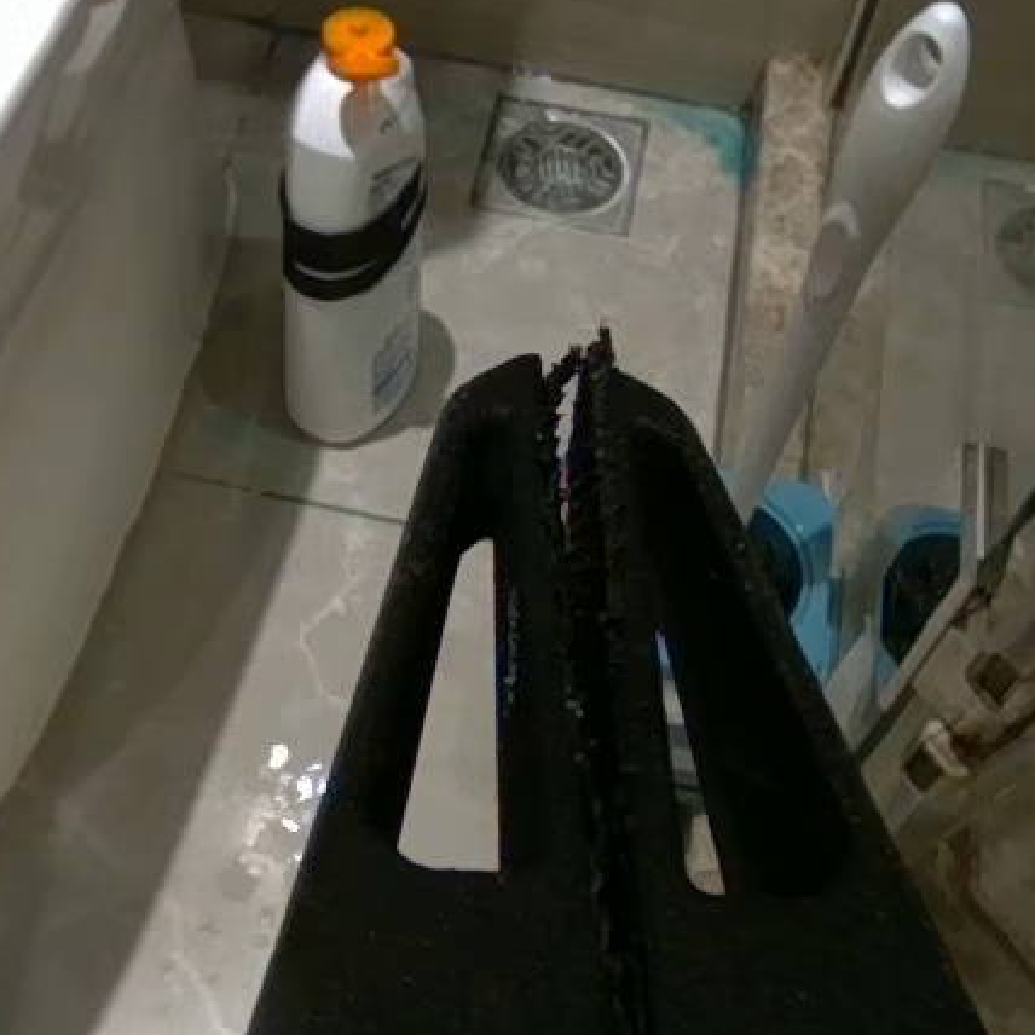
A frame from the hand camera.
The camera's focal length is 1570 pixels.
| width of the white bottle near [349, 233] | 7.0 centimeters |
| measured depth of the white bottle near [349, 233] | 73.0 centimeters |
